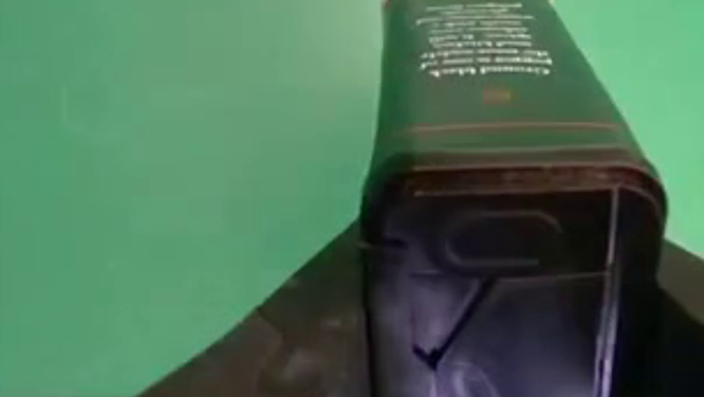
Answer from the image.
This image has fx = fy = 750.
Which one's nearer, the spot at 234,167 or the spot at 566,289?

spot at 566,289

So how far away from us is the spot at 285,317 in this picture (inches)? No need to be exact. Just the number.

3

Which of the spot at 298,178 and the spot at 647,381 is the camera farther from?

spot at 298,178

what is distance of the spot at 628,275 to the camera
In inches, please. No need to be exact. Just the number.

3

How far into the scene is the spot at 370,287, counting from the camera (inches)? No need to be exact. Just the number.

3

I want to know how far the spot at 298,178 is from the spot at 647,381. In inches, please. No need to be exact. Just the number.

6

